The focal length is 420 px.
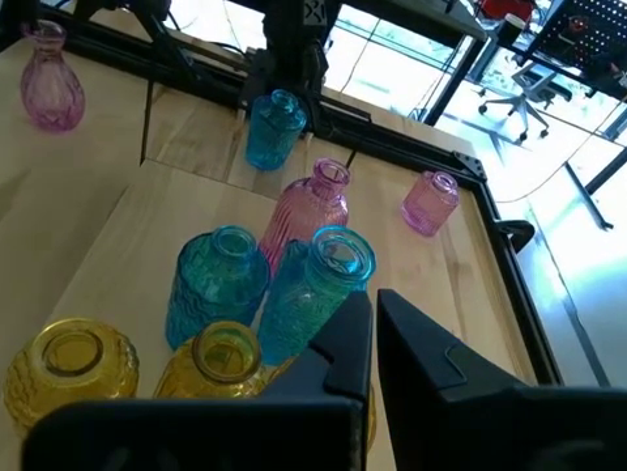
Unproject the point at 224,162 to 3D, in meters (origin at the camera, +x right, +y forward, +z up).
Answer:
(-0.116, 0.563, 0.095)

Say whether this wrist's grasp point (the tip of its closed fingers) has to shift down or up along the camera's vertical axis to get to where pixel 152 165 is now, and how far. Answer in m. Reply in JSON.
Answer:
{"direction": "up", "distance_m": 0.091}

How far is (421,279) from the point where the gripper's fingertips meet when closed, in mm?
454

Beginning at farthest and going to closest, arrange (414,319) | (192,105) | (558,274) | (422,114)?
(422,114) → (558,274) → (192,105) → (414,319)

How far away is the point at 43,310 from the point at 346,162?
44.8 centimetres

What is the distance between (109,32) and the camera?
64.5 cm

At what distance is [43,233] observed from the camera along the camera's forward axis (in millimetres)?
403

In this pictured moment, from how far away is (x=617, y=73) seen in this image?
6.969 feet

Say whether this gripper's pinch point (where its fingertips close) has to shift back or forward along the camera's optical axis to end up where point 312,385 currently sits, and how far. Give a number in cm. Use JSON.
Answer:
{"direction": "back", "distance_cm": 4.7}

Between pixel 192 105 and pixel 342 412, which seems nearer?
pixel 342 412

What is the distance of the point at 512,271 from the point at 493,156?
8.999 feet

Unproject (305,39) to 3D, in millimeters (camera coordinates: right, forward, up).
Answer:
(-10, 568, 260)

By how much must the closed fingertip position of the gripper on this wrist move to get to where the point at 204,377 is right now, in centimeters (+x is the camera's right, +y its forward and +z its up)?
(-6.9, 10.5, -5.1)

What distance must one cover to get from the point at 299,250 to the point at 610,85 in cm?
259.1

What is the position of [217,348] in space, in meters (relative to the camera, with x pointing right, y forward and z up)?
(-0.049, 0.223, -0.058)

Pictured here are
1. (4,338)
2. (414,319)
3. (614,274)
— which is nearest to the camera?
(414,319)

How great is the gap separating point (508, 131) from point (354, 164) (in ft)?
10.668

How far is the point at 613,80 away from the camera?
2.154 metres

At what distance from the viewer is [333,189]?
1.088 ft

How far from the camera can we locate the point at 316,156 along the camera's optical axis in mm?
650

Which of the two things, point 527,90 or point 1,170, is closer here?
point 1,170

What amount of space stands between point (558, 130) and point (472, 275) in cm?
368.5

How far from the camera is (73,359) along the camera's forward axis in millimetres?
209

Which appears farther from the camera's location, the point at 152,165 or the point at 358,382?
the point at 152,165

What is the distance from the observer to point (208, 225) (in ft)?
1.373

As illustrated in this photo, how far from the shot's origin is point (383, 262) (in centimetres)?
54.0

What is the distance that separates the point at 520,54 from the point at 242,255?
93.16 inches
